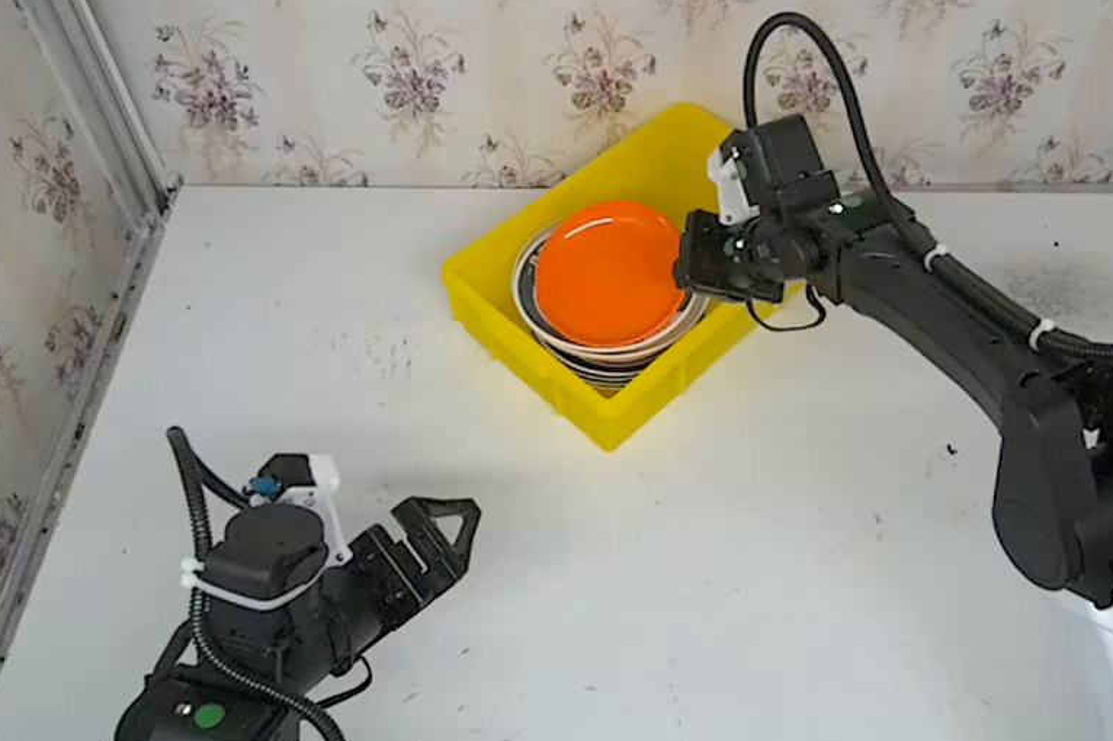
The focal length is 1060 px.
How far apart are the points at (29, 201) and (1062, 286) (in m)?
1.072
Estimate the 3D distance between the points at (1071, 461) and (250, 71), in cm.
95.2
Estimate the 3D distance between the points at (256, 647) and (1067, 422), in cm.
47.0
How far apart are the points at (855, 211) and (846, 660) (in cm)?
38.8
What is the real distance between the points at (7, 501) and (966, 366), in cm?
87.2
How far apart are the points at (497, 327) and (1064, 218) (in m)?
0.688
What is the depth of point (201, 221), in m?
1.229
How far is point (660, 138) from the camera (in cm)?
120.8
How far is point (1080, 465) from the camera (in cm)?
58.5
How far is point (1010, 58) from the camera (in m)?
1.184
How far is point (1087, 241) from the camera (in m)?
1.217
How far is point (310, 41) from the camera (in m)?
1.159
